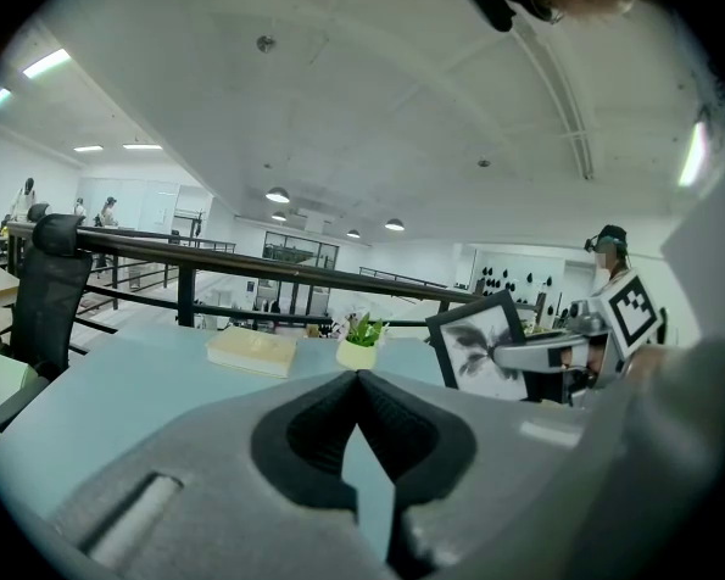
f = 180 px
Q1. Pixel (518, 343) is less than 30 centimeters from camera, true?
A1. Yes

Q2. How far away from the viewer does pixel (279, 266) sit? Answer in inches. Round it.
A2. Its depth is about 26 inches.

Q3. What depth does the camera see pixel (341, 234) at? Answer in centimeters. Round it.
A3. Estimated at 644 centimeters.

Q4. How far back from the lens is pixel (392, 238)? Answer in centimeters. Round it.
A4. It's 588 centimeters away.

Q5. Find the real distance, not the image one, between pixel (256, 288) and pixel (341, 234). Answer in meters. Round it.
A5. They're about 3.66 meters apart.

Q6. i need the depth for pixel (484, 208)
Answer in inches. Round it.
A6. About 133 inches from the camera.

